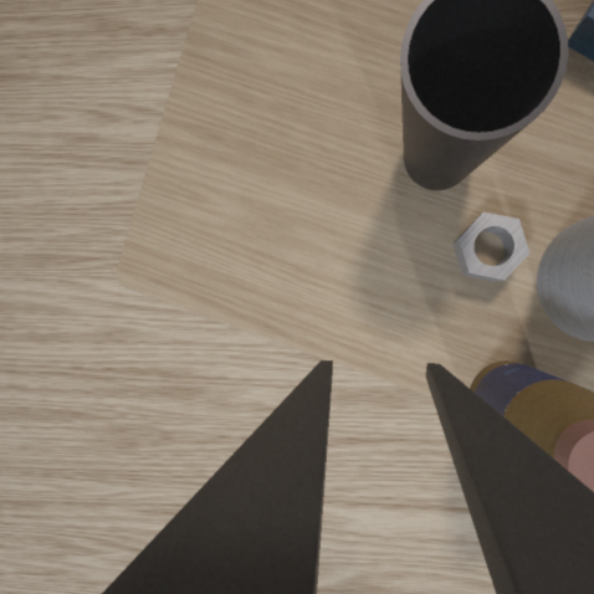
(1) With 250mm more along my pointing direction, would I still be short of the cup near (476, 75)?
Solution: No
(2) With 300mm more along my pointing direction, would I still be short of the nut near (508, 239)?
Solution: No
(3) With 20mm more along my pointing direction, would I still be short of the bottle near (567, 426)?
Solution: Yes
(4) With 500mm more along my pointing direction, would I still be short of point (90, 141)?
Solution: No
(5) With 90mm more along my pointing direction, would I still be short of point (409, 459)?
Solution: Yes
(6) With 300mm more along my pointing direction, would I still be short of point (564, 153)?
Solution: No
